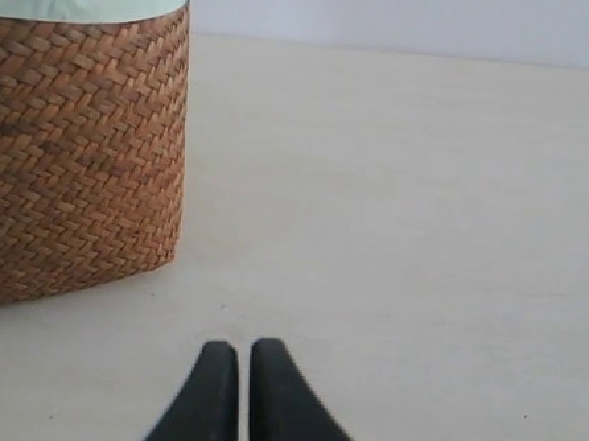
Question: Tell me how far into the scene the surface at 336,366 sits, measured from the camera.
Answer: Approx. 335 millimeters

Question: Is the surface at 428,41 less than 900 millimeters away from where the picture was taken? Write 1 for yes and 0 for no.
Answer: 1

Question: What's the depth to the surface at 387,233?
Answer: Approx. 428 millimeters

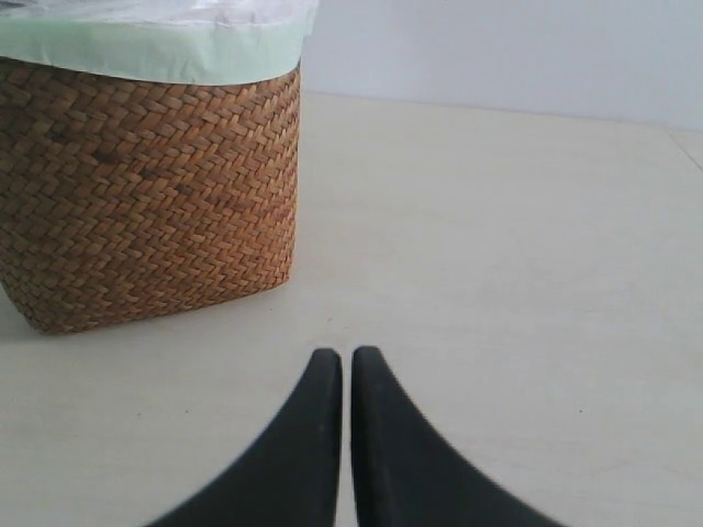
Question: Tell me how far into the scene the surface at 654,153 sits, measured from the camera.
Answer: Approx. 595 millimeters

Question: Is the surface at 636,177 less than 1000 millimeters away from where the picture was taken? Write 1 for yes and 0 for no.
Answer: 1

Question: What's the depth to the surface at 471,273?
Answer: Approx. 407 millimeters

